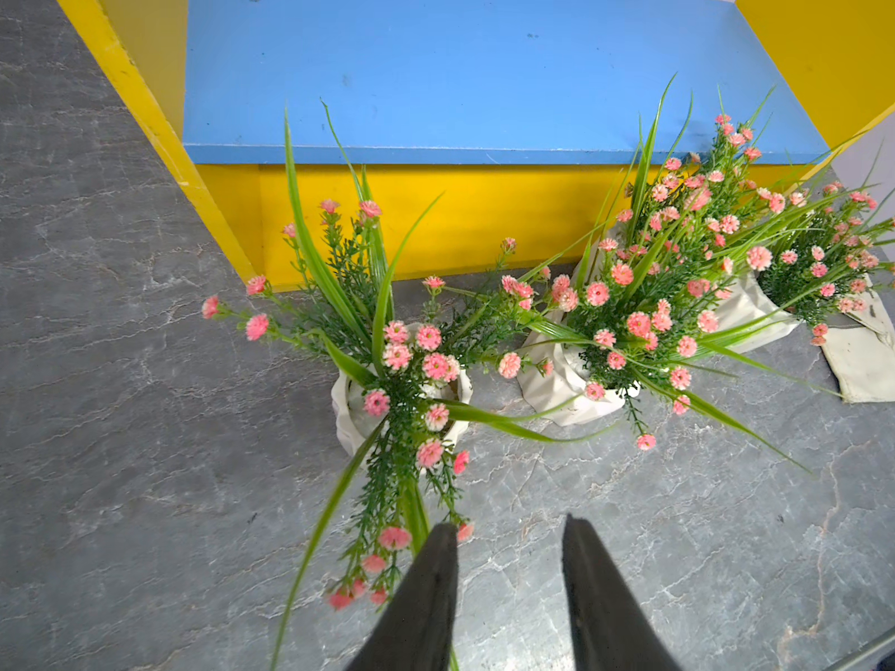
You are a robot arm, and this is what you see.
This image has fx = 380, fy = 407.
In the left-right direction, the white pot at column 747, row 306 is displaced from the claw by 23.0 cm right.
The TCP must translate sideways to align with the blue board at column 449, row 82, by 3.6 cm left.
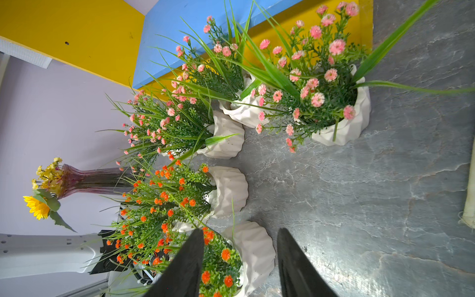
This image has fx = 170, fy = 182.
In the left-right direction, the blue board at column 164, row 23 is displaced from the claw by 16.4 cm left.
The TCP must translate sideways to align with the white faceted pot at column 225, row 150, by 2.9 cm left.
